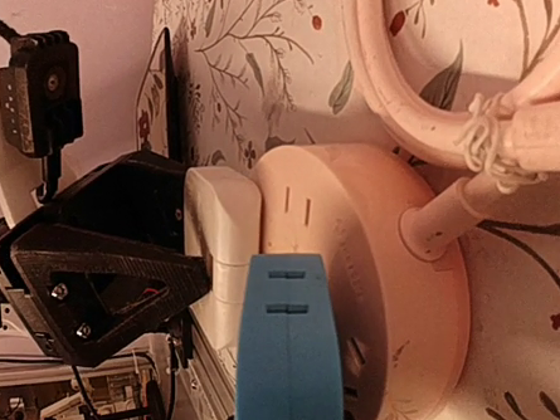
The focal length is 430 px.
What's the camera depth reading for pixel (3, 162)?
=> about 16.9 cm
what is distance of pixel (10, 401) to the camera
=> about 80.7 cm
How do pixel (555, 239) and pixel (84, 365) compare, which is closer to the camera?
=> pixel (555, 239)
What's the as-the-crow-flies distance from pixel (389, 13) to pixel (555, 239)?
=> about 8.3 cm
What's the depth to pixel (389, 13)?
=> about 12.1 cm
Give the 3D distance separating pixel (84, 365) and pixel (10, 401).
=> about 92.2 cm
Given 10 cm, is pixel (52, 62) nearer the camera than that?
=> no
